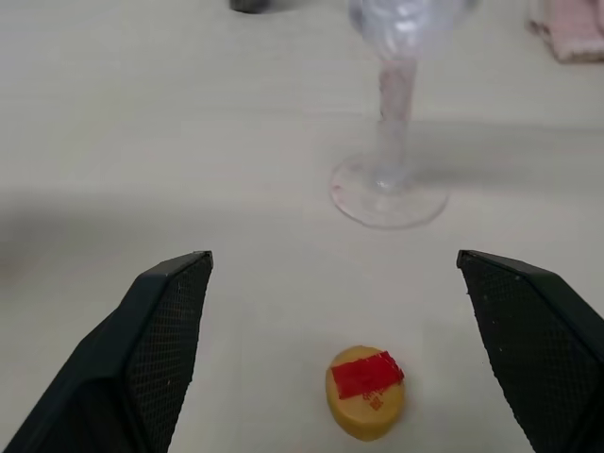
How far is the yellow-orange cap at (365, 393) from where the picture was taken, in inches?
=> About 6.0 inches
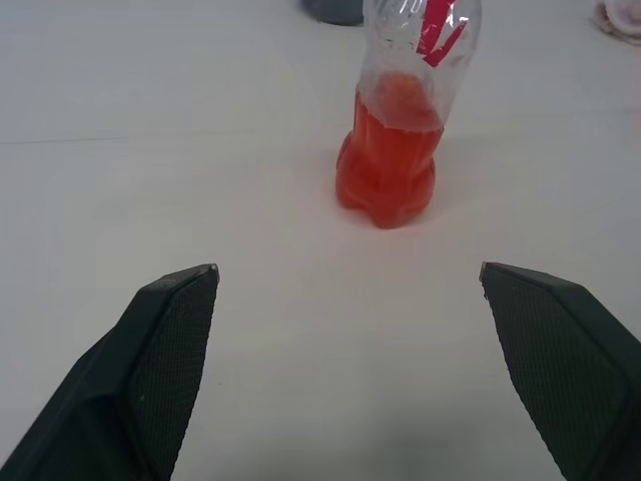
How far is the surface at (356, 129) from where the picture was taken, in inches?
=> About 8.7 inches
